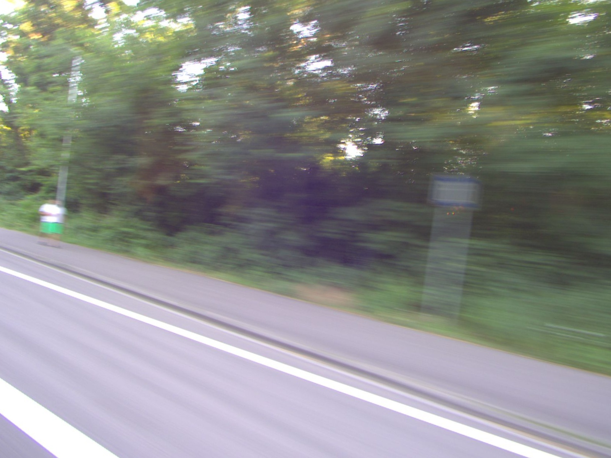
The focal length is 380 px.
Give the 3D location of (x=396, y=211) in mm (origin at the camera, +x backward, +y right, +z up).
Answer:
(-9608, 2258, 423)

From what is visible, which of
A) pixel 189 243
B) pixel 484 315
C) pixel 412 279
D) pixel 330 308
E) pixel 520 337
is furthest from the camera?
pixel 189 243

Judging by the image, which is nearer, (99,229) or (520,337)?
(520,337)

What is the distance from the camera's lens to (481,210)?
10.7m

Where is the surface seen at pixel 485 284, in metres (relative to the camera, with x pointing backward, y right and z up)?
(-8.31, 3.84, -1.15)

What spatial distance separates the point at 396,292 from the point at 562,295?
9.48ft

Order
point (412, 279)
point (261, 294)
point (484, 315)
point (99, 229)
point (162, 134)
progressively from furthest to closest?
point (99, 229) → point (162, 134) → point (412, 279) → point (261, 294) → point (484, 315)

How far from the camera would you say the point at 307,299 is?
937cm

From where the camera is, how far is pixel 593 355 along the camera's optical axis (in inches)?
242

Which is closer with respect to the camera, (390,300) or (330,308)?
(390,300)

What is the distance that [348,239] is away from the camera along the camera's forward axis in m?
10.8

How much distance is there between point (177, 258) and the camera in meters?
12.4

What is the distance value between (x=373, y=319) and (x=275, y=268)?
365 centimetres

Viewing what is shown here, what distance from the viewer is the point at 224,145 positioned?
33.1 feet

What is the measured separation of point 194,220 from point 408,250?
901 centimetres

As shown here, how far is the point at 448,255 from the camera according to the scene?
8054mm

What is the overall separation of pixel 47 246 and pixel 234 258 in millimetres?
7204

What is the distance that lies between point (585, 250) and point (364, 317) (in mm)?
4870

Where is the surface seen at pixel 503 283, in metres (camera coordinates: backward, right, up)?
(-8.17, 4.16, -1.10)

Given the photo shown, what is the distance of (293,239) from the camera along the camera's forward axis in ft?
35.4

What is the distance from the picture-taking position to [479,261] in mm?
8284

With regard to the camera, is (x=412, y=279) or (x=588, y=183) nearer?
(x=588, y=183)

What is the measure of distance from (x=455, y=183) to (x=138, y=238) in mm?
11877
